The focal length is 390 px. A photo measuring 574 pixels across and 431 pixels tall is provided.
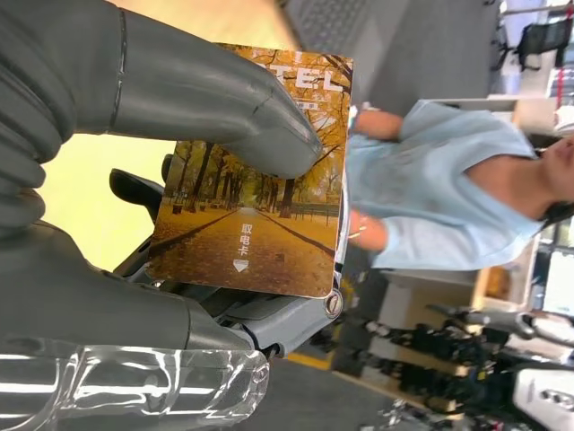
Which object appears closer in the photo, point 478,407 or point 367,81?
point 367,81

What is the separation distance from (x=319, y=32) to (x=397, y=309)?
9.029ft

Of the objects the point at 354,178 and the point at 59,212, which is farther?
the point at 354,178

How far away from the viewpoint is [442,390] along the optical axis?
69.91 inches

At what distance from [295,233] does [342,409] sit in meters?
3.008

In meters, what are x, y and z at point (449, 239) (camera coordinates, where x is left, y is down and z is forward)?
(-0.344, 0.050, 0.793)

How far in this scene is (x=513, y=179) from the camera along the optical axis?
785 mm

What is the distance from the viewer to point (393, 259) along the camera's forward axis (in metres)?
0.832

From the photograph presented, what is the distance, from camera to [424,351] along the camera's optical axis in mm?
1970

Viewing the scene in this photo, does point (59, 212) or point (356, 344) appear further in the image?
point (356, 344)

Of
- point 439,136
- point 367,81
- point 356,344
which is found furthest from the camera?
point 356,344

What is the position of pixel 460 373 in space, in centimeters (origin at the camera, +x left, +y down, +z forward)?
(-82.1, 74.8, 175.9)

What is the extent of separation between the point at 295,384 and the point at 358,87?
197.9 cm

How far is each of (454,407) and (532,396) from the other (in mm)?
350

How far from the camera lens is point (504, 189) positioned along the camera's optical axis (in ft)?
2.609

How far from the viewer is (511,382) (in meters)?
1.576

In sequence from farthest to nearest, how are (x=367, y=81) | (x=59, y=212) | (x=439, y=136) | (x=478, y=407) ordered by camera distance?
1. (x=478, y=407)
2. (x=439, y=136)
3. (x=367, y=81)
4. (x=59, y=212)

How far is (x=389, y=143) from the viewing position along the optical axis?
1030mm

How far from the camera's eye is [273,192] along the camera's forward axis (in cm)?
12.0

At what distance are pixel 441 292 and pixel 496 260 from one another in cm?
223.8

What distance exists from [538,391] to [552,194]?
1.178 meters

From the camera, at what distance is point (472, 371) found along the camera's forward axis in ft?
5.663

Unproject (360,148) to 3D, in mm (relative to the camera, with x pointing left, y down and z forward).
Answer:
(-193, -175, 1005)
